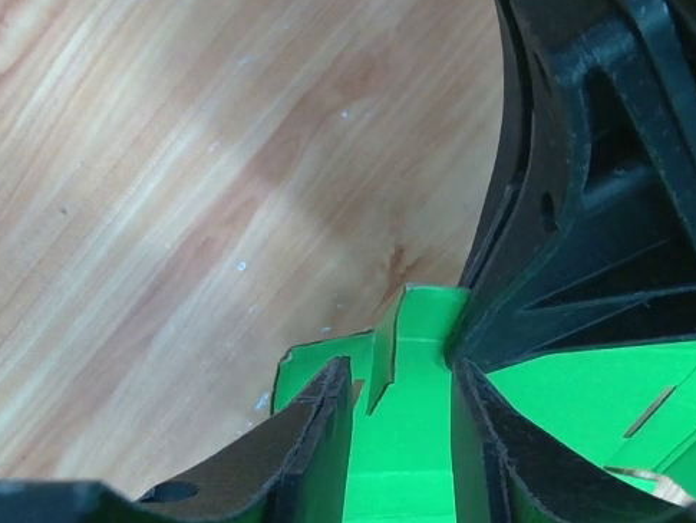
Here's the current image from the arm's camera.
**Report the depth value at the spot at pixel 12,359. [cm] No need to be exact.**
23

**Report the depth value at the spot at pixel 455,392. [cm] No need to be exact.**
12

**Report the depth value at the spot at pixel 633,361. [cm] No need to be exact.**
19

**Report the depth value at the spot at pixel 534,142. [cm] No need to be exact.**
12

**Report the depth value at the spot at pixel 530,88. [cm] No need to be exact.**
12

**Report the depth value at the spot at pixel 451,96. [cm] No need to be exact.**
24

